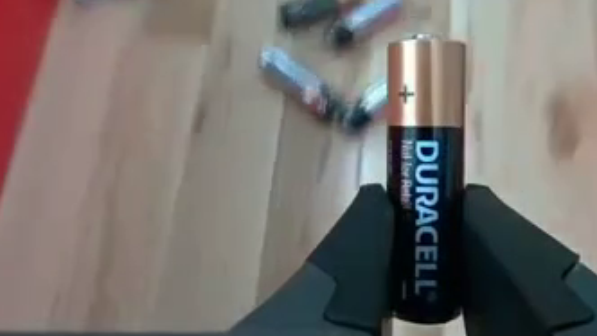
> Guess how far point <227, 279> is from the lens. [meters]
The camera sees point <227, 279> at a depth of 0.284m.
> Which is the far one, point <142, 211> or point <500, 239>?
Comparing how far point <142, 211> and point <500, 239> are from the camera, the farther is point <142, 211>.
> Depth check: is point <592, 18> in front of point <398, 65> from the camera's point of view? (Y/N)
N
